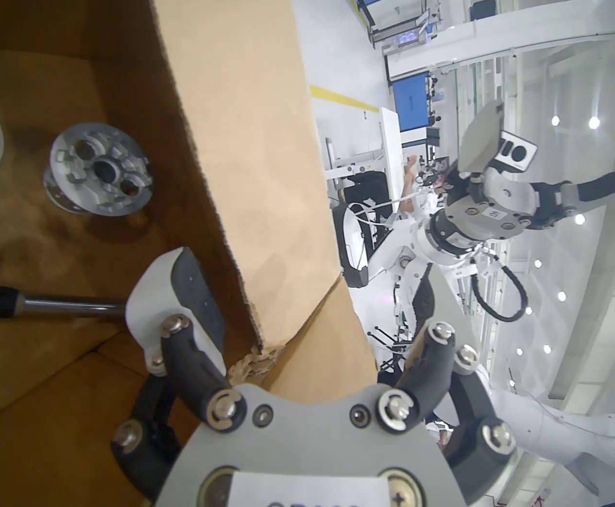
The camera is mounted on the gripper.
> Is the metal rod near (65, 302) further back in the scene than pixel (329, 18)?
no
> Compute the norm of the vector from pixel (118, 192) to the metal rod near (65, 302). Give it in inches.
approx 3.2 in
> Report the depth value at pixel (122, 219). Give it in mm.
190 mm.
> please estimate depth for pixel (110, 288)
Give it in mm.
Depth: 180 mm.
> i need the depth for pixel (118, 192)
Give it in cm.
That's 14.4 cm.
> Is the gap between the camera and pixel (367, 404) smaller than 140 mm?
yes
